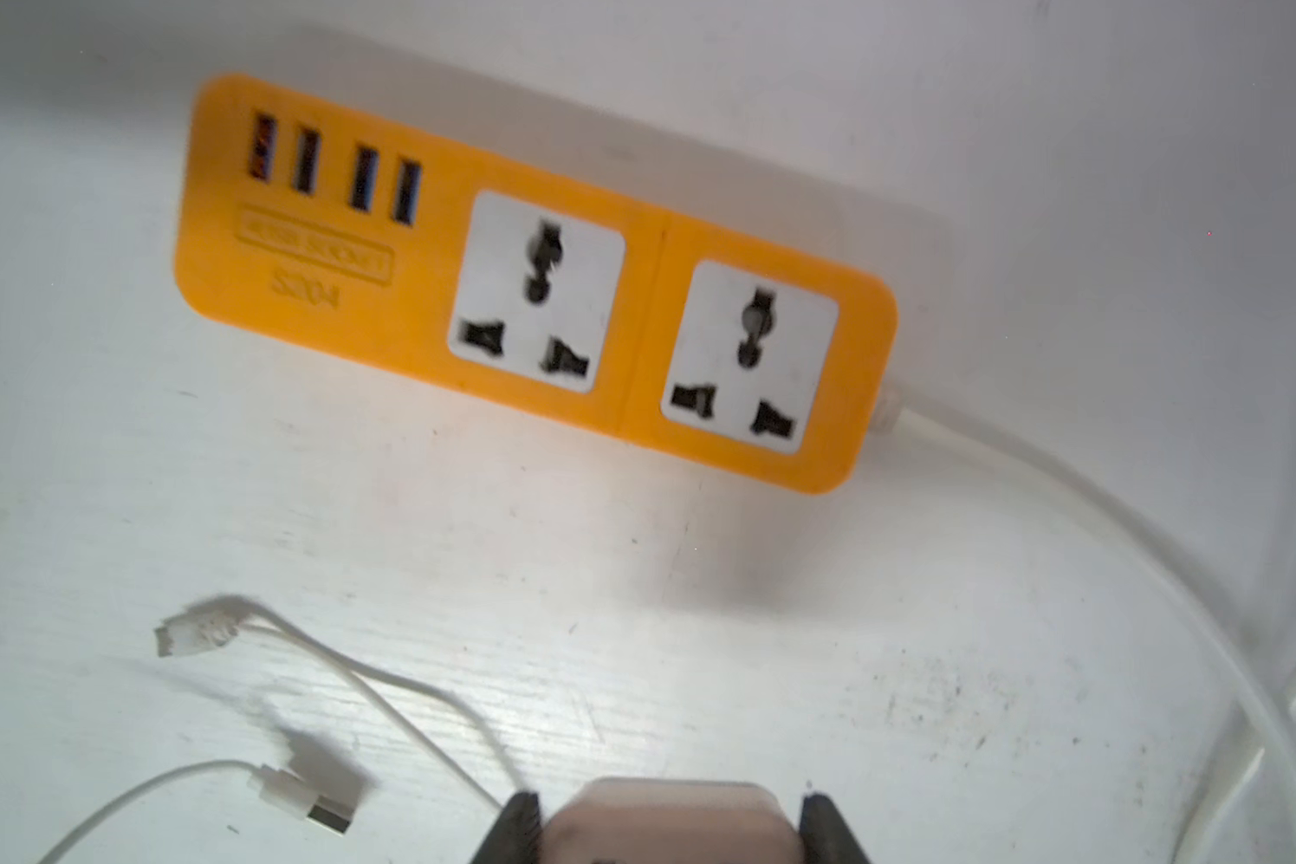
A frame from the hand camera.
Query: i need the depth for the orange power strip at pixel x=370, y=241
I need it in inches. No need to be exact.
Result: ~5 in.
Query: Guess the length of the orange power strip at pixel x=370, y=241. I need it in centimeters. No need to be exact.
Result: ~16 cm.
